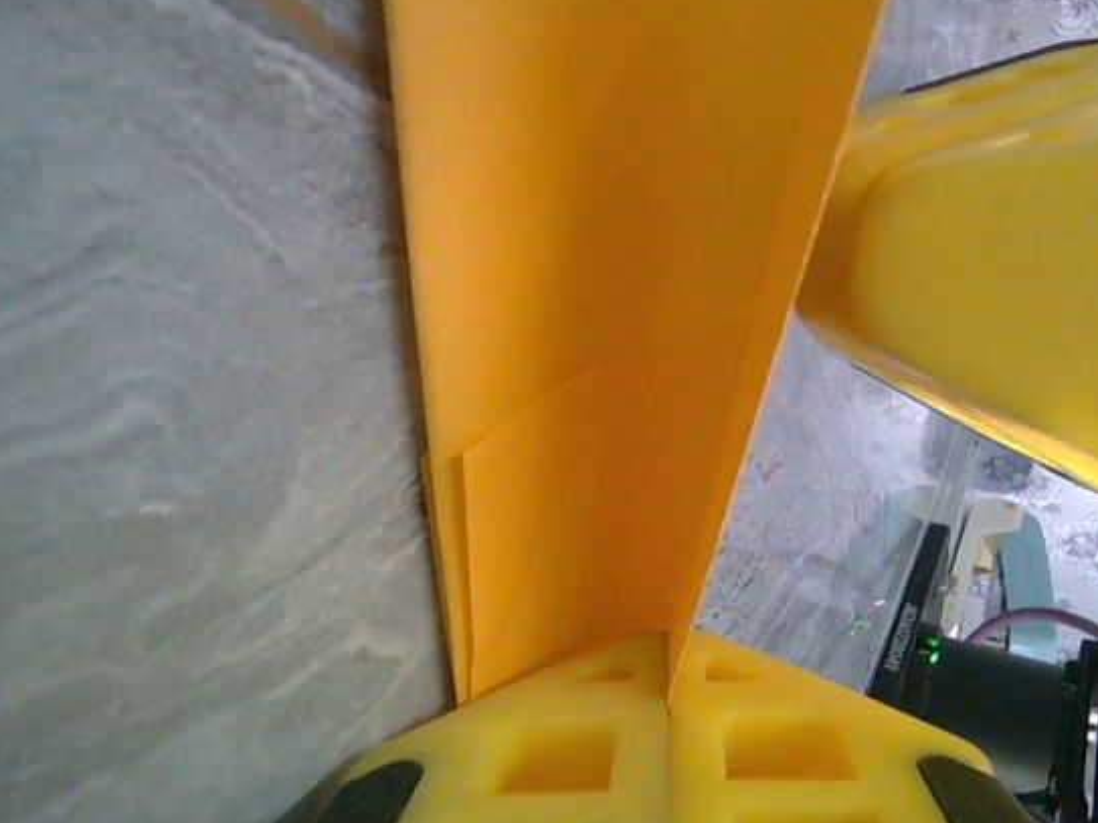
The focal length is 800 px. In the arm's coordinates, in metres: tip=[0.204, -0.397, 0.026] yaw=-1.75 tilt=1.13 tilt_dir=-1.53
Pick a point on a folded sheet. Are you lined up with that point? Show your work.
Folded sheet: pixel (601, 235)
Spot straight below the gripper: (578, 651)
Gap right in the picture ≈ -0.008 m, after correcting for the viewing angle (in raw pixels, the point is right of the landing spot)
Gap up in the picture ≈ 0.051 m
Picture right, in the arm's axes = (cos(yaw), sin(yaw)) = (cos(-1.75), sin(-1.75)) = (-0.178, -0.984)
Picture up, in the arm's axes = (-sin(yaw), cos(yaw)) = (0.984, -0.178)
Move = gap right × picture right + gap up × picture up = -0.008 × (-0.178, -0.984) + 0.051 × (0.984, -0.178) = (0.052, -0.001) m
Target = tip + move = (0.204, -0.397) + (0.052, -0.001) = (0.256, -0.398) m
Distance to move = √(0.052² + (-0.001)²) = 0.052 m
Lined up (within 0.02 m)? 0.052 ≥ 0.02, so no
